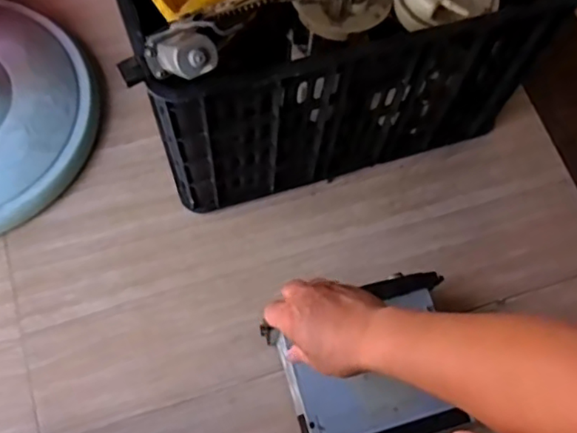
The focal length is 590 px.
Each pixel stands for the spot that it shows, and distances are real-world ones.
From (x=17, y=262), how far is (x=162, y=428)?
0.971 ft

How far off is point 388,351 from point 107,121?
2.026 feet

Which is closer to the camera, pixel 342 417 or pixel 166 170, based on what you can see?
pixel 342 417

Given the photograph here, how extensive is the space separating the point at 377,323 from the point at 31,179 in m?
0.564

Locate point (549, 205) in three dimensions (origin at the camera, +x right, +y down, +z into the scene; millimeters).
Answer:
(384, -14, 873)

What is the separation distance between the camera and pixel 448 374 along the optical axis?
395mm

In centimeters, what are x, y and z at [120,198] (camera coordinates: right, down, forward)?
(-23.2, -2.2, 82.9)

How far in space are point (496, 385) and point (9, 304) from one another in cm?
64.4

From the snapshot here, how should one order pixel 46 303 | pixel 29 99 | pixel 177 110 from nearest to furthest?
pixel 177 110 < pixel 46 303 < pixel 29 99

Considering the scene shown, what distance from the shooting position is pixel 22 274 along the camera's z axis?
78.8cm

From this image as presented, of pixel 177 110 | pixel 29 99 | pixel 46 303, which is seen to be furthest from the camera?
pixel 29 99

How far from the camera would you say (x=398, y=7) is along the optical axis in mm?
686

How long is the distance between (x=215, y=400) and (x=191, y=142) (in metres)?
0.320

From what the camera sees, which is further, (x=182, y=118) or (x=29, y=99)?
(x=29, y=99)

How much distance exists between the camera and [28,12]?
93.2 centimetres

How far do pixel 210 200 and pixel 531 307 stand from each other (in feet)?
1.531

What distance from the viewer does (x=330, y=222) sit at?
32.94 inches

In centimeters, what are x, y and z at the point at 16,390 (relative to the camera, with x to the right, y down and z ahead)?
(-33.6, 21.7, 72.7)

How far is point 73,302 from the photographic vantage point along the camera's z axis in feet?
2.550

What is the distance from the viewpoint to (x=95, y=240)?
80.7 cm

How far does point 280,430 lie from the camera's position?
72.5 centimetres

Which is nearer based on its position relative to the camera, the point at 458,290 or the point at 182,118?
the point at 182,118

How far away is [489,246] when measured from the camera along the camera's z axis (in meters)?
0.842
